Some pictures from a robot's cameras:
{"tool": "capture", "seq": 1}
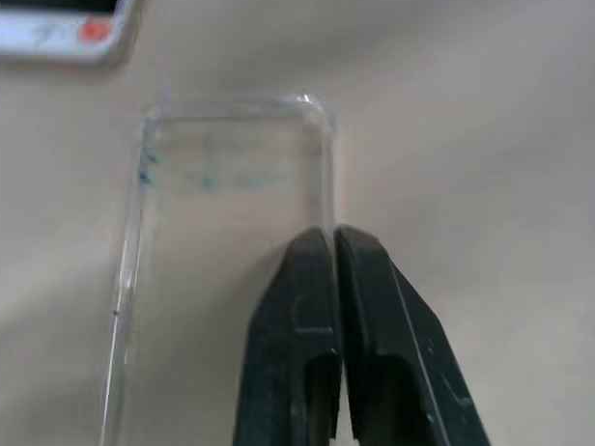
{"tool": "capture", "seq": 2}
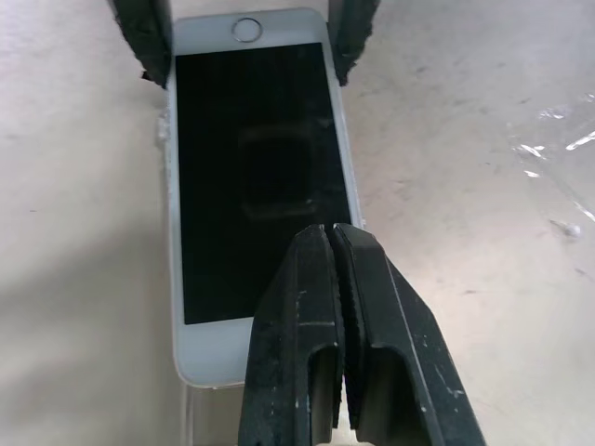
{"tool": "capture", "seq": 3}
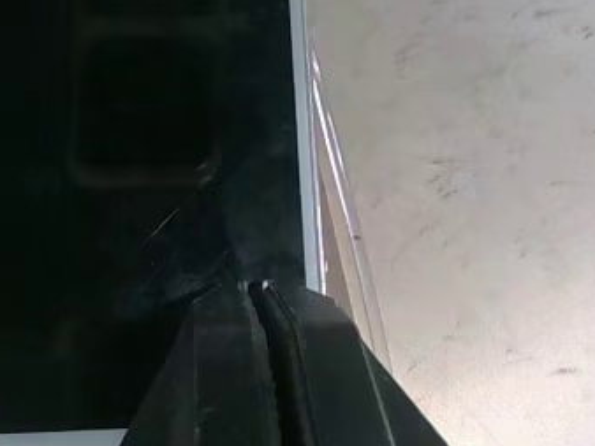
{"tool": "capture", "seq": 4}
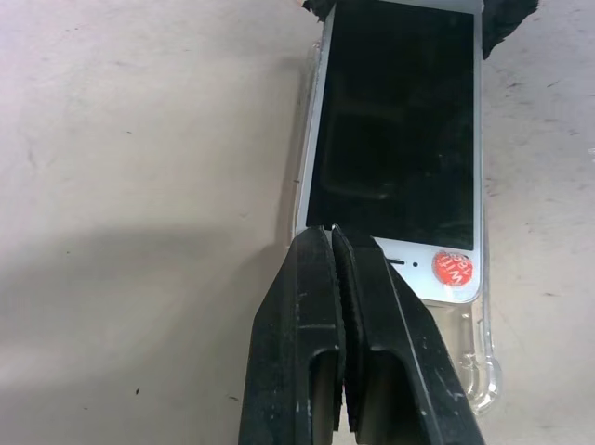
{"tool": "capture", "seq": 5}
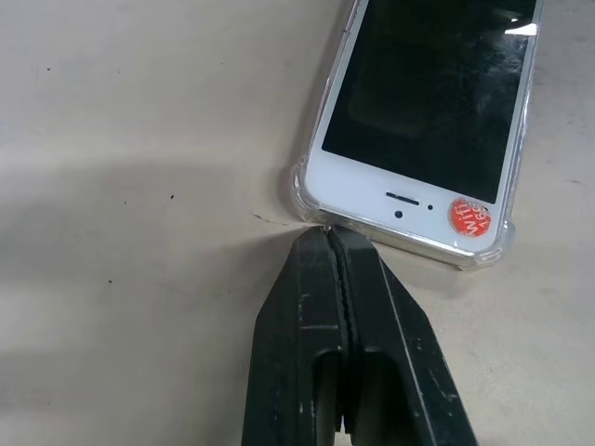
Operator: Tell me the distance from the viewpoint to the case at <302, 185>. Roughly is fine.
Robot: Estimated at 99 mm.
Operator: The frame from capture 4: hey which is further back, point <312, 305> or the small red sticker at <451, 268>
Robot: The small red sticker at <451, 268> is the farther one.
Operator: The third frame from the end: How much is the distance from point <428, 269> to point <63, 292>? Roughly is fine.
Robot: I get 59 mm.
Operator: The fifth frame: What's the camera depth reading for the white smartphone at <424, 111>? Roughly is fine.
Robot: 105 mm or so.
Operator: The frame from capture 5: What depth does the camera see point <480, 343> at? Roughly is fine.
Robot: Depth: 98 mm.
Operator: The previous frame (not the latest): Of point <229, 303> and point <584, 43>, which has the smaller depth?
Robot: Pretty sure it's point <229, 303>.
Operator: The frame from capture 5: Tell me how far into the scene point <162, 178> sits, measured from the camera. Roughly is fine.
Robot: Its depth is about 104 mm.
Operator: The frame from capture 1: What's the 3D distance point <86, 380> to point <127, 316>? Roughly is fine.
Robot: About 19 mm, straight-line.
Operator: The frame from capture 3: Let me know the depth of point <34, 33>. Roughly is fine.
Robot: Looks like 101 mm.
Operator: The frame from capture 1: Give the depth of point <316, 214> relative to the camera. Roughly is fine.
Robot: It's 108 mm away.
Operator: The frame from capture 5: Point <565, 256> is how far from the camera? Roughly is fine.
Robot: The camera is 105 mm from point <565, 256>.
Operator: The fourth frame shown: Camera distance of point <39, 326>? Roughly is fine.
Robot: Its depth is about 92 mm.
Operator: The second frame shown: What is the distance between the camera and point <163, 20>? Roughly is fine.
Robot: Roughly 110 mm from the viewpoint.
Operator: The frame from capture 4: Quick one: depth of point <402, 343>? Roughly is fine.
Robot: 58 mm or so.
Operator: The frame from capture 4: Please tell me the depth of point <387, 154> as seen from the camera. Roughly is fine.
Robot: Somewhere near 114 mm.
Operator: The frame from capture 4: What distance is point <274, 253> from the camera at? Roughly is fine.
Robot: Point <274, 253> sits about 105 mm away.
